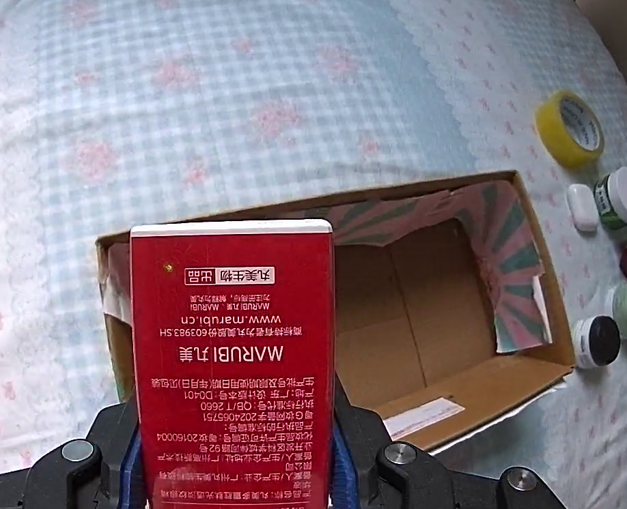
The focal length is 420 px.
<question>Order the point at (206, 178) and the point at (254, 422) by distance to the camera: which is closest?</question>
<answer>The point at (254, 422).</answer>
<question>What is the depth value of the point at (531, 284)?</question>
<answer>314 mm.</answer>
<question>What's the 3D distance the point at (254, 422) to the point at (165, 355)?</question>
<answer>23 mm.</answer>
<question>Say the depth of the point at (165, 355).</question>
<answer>78 mm.</answer>
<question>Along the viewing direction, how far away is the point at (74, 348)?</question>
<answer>289 mm.</answer>
